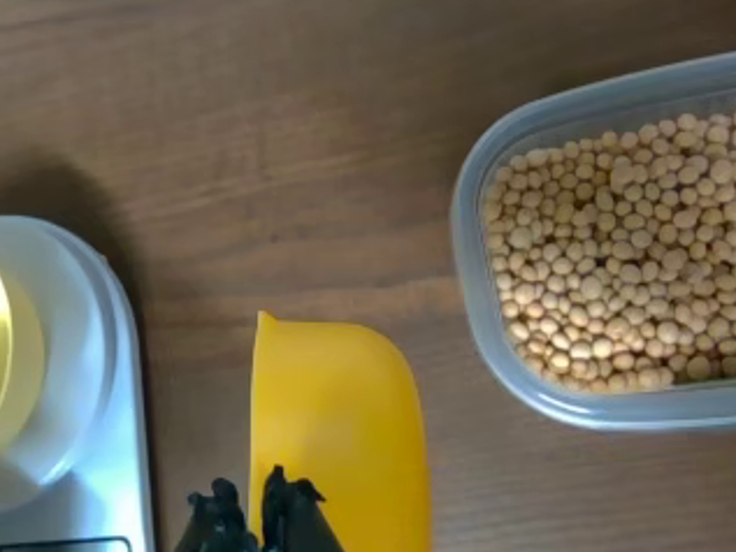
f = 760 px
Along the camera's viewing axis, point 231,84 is 38.4 cm out.
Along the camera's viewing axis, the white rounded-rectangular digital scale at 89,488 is 32.3 cm out.
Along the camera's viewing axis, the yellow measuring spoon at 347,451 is 11.8 cm out.
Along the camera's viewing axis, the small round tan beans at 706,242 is 28.4 cm out.
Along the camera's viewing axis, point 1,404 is 27.4 cm out.
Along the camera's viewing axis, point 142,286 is 36.5 cm out.
